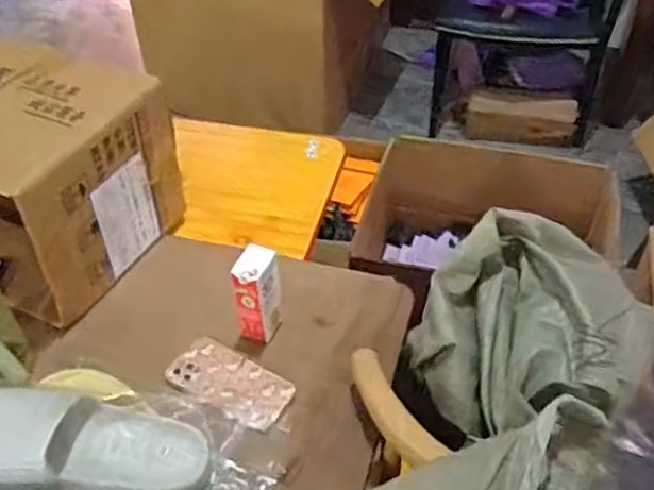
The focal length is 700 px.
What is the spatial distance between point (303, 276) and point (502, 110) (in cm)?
130.2

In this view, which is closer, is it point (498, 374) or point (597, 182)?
point (498, 374)

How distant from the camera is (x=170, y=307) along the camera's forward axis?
40.14 inches

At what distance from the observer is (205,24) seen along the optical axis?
215.2 cm

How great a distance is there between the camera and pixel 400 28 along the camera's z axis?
268.9 centimetres

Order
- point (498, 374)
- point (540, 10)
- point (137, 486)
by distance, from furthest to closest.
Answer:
point (540, 10) → point (498, 374) → point (137, 486)

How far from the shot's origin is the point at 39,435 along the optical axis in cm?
70.6

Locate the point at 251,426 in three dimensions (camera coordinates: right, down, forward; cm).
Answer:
(-8.8, 21.5, 82.1)

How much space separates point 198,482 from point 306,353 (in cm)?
23.4

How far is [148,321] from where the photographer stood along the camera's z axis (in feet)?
3.297

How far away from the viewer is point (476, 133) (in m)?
2.155

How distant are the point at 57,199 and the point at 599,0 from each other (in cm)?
164.7

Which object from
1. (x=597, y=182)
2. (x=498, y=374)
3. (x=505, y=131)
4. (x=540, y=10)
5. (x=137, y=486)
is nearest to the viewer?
(x=137, y=486)

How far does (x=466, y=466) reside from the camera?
0.637m

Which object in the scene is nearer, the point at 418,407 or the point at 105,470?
the point at 105,470

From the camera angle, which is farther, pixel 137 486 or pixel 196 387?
pixel 196 387

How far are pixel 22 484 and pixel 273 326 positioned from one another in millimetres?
372

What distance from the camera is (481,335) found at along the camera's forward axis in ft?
2.809

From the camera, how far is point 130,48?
2718 mm

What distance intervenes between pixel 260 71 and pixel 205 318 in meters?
1.336

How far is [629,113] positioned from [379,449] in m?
1.721

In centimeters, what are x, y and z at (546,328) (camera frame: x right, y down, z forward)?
(27.0, 10.4, 84.8)

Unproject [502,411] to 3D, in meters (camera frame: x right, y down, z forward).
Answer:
(0.208, 0.198, 0.814)
